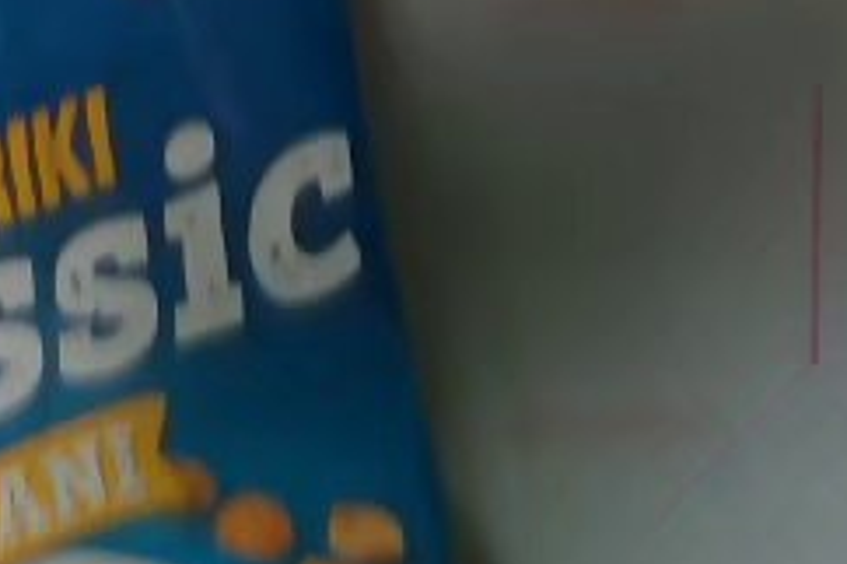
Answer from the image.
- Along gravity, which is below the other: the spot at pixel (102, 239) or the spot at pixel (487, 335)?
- The spot at pixel (487, 335).
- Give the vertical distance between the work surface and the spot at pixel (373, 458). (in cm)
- 4.0 cm.
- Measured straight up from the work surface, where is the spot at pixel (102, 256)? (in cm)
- 3.6 cm.
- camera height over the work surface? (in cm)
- 33.3 cm.
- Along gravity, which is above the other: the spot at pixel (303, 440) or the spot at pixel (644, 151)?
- The spot at pixel (303, 440).
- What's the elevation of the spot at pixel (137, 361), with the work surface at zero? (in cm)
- 3.7 cm.
